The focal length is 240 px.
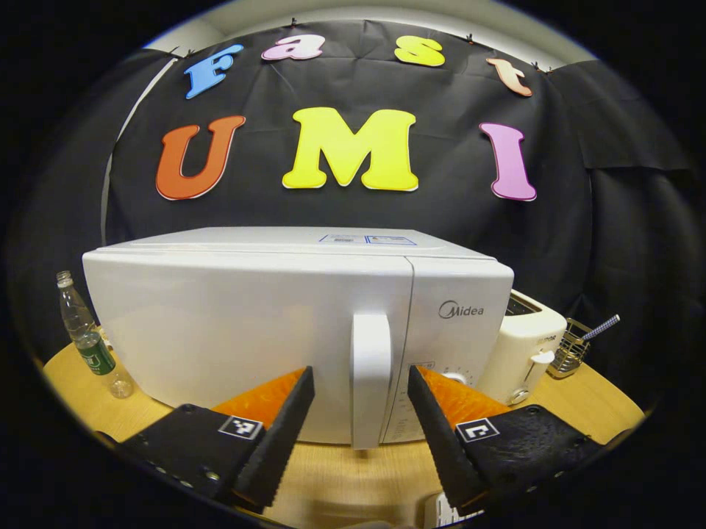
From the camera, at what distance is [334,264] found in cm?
12.4

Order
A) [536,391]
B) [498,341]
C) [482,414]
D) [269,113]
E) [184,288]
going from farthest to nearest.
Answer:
[269,113]
[536,391]
[498,341]
[184,288]
[482,414]

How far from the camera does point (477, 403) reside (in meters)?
0.082

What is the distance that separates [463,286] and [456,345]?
1.86 inches

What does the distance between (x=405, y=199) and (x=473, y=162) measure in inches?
9.64

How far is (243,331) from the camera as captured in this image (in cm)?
13.1

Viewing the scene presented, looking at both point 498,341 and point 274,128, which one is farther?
point 274,128

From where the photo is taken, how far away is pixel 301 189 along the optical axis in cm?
55.3

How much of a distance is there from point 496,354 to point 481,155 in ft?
1.997

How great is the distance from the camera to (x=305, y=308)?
4.99 inches

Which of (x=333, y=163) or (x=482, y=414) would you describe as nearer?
(x=482, y=414)

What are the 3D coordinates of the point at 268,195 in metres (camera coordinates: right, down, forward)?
(-0.218, -0.199, 0.547)

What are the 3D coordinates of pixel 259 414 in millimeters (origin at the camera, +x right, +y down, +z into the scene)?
(-45, 78, 81)

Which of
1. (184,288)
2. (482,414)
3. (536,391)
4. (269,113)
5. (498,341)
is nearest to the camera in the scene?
(482,414)

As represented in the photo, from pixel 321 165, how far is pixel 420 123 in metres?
0.314

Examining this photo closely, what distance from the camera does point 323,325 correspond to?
129 millimetres

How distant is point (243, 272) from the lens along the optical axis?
123 mm

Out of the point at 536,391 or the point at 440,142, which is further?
the point at 440,142

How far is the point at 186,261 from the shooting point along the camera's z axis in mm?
126

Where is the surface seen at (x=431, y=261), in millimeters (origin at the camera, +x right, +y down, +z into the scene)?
(44, -2, 126)

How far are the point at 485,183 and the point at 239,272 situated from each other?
648 mm

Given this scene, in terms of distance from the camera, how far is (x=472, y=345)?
0.437ft

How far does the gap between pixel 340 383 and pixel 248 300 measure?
87 millimetres
